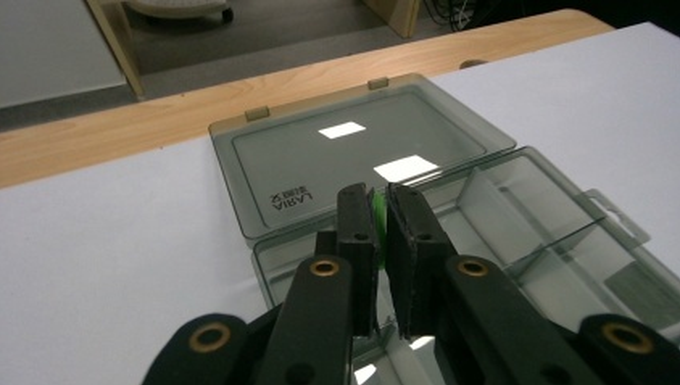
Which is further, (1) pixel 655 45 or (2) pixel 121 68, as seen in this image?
(2) pixel 121 68

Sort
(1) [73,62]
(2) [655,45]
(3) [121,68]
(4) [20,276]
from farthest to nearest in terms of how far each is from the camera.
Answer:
(3) [121,68] > (1) [73,62] > (2) [655,45] > (4) [20,276]

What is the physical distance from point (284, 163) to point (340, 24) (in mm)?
1555

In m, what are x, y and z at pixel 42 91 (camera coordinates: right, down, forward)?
(-0.960, -0.328, 1.113)

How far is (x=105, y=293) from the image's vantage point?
0.20 metres

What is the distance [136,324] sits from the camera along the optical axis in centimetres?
19.3

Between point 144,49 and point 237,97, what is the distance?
4.524ft

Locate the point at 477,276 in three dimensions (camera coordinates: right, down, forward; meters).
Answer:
(0.027, 0.016, 0.067)

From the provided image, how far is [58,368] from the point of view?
0.585 ft

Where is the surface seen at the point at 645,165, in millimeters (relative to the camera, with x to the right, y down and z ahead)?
(254, -23, 289)

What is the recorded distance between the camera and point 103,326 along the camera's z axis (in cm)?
19.2

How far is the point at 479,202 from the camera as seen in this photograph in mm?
228

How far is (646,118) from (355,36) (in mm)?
1397

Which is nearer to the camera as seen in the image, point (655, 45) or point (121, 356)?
point (121, 356)

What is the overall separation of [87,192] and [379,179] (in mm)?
210

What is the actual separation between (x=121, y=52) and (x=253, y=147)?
1177 millimetres

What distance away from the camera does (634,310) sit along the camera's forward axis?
197mm

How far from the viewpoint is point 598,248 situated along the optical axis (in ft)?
0.69

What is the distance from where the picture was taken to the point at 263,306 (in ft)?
0.67

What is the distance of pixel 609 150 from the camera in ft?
0.98

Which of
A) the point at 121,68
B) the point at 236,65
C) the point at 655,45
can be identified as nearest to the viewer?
the point at 655,45

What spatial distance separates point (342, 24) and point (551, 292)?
1.65 meters

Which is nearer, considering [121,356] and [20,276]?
[121,356]
